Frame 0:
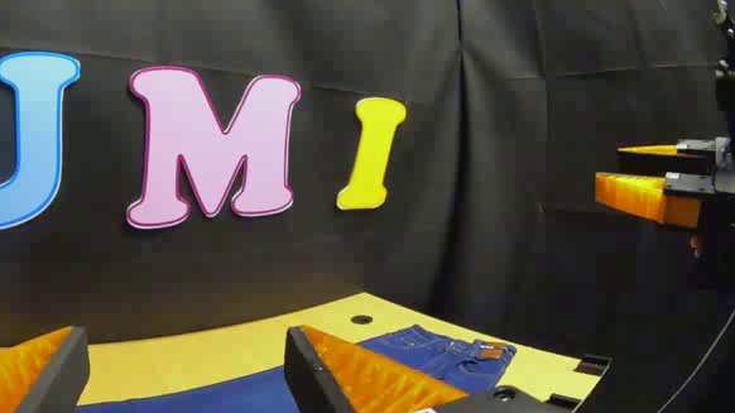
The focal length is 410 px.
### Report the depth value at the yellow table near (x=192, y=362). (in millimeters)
Approx. 709 mm

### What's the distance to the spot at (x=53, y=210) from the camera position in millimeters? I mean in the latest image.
Approx. 527 mm

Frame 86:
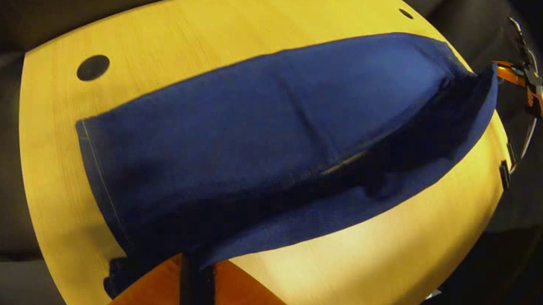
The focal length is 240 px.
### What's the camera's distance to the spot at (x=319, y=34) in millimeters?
Approx. 354 mm

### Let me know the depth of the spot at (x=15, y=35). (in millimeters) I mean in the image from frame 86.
Approx. 157 mm

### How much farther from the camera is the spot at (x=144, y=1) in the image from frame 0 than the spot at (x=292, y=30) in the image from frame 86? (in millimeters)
191 mm

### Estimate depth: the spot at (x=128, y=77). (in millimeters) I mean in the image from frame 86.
Approx. 251 mm

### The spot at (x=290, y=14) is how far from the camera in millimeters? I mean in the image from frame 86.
Approx. 361 mm

